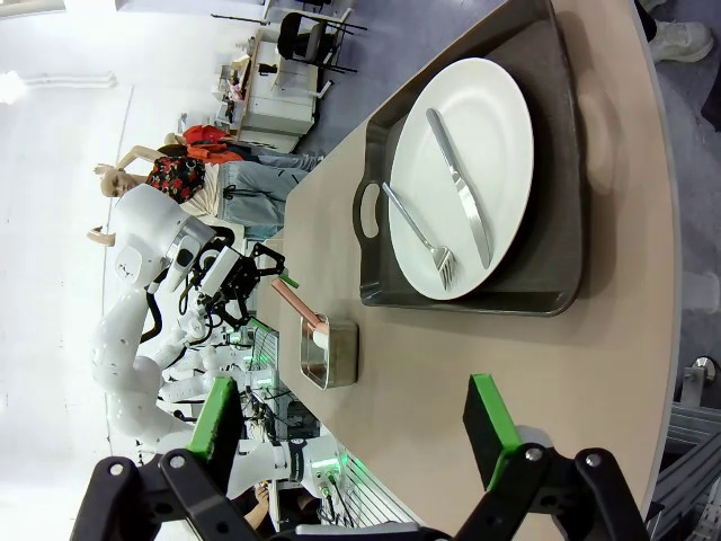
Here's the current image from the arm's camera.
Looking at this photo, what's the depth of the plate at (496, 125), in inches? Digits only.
14.3
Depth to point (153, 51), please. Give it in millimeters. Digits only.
3756
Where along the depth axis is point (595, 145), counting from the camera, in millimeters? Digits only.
265
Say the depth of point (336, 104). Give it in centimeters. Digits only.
357.0
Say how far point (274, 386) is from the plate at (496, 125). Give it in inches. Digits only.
79.9
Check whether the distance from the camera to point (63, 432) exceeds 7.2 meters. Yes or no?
no
